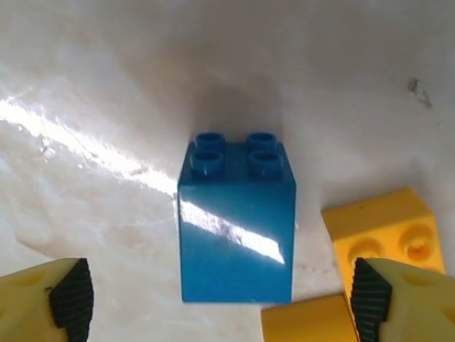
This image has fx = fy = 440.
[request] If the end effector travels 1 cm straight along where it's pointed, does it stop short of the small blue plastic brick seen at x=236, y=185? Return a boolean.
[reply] True
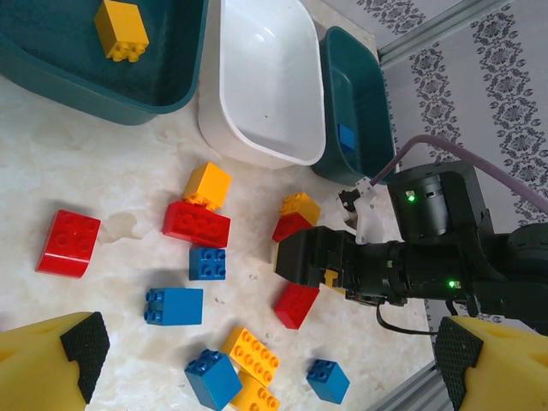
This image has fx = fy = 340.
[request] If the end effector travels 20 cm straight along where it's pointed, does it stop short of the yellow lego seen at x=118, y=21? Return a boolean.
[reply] True
